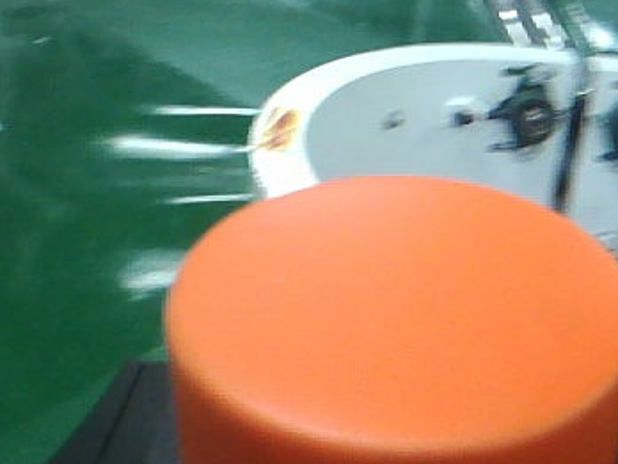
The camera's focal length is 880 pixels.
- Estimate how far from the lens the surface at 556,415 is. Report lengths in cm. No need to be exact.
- 8 centimeters
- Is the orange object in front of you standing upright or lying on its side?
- The orange object appears to be standing upright, with its flat, rounded top showing.
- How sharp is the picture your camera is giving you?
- Rather blurry, especially the background.
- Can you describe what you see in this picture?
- A large orange object with a flat, rounded top fills the foreground, with a pale, white-rimmed piece carrying dark fittings behind it and a glossy green surface around them.
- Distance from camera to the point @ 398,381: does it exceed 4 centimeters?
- yes
